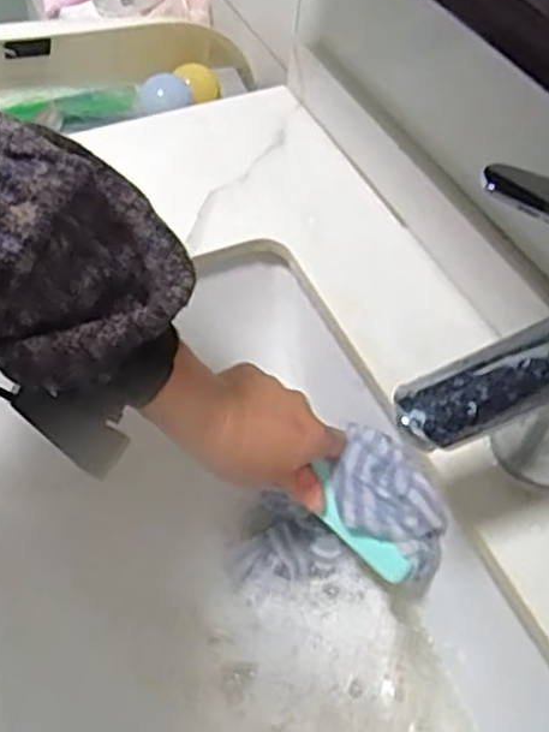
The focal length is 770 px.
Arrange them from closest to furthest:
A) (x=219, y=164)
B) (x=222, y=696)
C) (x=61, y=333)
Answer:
(x=61, y=333), (x=222, y=696), (x=219, y=164)

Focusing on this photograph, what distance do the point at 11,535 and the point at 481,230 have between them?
37.6cm

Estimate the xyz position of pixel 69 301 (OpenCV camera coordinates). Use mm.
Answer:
(-99, -32, 361)

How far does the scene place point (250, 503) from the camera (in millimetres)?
592

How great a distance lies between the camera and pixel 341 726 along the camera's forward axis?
0.523m

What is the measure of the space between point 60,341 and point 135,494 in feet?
0.781

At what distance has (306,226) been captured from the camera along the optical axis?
1.926 ft

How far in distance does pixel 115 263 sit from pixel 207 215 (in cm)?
22.1

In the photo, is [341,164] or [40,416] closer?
[40,416]

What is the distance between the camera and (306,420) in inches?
19.71

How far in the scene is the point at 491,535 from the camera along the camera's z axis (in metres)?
0.459

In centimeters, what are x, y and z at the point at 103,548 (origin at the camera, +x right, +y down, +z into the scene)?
(-12.2, 12.4, 55.2)

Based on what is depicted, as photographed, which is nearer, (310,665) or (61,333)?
(61,333)

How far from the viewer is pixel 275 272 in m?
0.615

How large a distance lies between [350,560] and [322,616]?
0.140 feet

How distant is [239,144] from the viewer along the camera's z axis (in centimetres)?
63.5

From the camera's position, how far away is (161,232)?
416 mm

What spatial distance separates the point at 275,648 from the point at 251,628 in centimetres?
1.9

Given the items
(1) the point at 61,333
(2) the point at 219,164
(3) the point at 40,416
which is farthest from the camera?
(2) the point at 219,164

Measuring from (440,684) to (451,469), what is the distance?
0.147m

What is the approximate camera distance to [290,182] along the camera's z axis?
2.014ft

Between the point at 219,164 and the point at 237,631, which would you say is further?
the point at 219,164

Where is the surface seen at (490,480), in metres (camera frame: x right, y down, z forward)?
(0.121, 0.062, 0.478)
